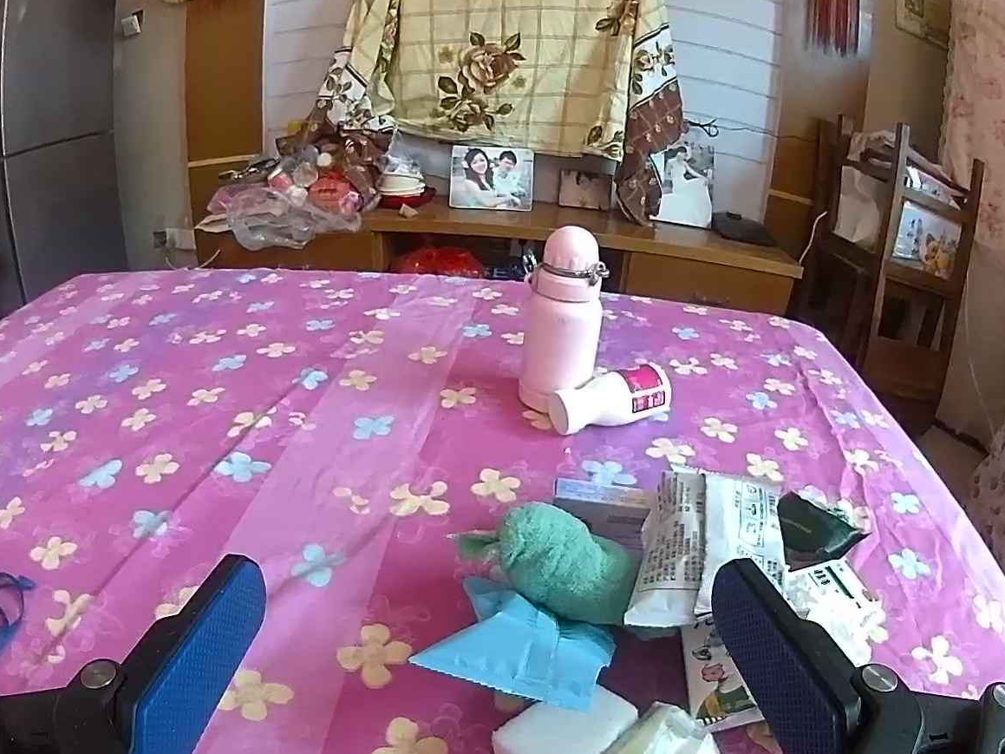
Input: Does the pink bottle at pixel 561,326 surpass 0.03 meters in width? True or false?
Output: true
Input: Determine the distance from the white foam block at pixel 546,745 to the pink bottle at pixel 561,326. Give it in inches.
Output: roughly 13 inches
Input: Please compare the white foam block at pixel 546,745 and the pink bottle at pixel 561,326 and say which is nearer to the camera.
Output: the white foam block
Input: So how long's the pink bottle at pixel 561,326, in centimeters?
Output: roughly 15 centimeters
